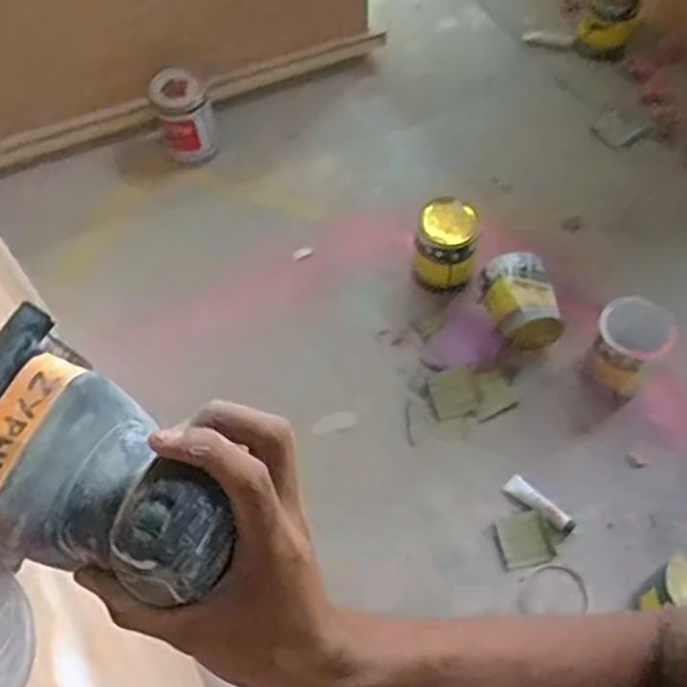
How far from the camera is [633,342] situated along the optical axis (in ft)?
5.445

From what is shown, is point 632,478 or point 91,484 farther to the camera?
point 632,478

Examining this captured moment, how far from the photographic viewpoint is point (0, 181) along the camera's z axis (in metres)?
2.240

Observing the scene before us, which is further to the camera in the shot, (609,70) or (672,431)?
(609,70)

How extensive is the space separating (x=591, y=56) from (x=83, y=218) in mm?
1716

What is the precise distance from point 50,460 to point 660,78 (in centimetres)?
246.0

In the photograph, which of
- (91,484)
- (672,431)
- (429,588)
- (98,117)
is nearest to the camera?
(91,484)

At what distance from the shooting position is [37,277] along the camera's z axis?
94.06 inches

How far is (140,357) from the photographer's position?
216.6 cm

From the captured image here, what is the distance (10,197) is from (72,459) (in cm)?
221.8

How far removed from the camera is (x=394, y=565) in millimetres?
1523

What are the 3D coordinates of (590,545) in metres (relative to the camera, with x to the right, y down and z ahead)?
(0.552, 0.452, 1.525)

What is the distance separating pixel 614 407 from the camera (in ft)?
5.481

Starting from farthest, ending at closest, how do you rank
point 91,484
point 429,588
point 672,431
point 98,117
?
point 98,117 → point 672,431 → point 429,588 → point 91,484

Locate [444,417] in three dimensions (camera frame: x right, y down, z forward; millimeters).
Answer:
(247, 182, 1703)

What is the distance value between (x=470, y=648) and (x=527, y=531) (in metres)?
1.221

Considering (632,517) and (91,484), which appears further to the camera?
(632,517)

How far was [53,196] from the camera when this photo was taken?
2.281 m

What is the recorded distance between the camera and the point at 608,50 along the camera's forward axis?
7.696 ft

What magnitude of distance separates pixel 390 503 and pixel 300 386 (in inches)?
21.29

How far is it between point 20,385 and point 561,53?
236.6 centimetres

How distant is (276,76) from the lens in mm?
2319

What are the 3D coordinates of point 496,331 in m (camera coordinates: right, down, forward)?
(0.380, -0.028, 1.746)
